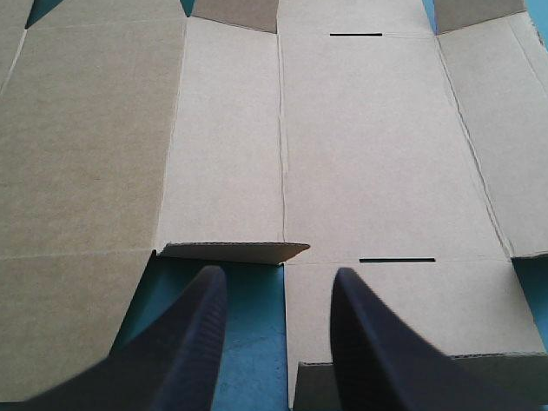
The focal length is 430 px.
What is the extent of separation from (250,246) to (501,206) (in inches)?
9.20

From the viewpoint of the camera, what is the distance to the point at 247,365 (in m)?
0.307

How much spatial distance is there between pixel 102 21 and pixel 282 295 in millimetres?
374

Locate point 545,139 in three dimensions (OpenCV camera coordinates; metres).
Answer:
(0.262, -0.064, 0.415)

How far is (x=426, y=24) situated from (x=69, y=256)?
45.1cm

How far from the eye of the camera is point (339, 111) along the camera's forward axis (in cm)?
42.8

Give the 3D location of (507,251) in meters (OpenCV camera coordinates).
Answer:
(0.190, 0.037, 0.355)

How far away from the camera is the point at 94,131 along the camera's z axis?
40.0 cm

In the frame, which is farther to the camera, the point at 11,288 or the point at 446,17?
the point at 446,17

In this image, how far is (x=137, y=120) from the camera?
409 millimetres

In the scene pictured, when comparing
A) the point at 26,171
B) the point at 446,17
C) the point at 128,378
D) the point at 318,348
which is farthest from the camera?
the point at 446,17

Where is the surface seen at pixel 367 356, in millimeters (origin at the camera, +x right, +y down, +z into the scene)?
(18, 29, 84)

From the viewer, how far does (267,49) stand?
0.470 meters

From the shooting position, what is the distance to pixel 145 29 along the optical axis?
1.567 ft

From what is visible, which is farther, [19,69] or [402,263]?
[19,69]

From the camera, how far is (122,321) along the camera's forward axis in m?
0.315

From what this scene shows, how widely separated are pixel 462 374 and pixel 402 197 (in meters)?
0.319

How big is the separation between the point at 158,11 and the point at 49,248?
0.303 meters

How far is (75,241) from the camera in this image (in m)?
0.344

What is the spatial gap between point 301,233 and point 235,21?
0.274m

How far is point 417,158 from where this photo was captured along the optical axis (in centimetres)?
40.1

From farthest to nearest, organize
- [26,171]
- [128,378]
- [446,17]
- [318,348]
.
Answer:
[446,17] > [26,171] > [318,348] > [128,378]

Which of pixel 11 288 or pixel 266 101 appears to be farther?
pixel 266 101
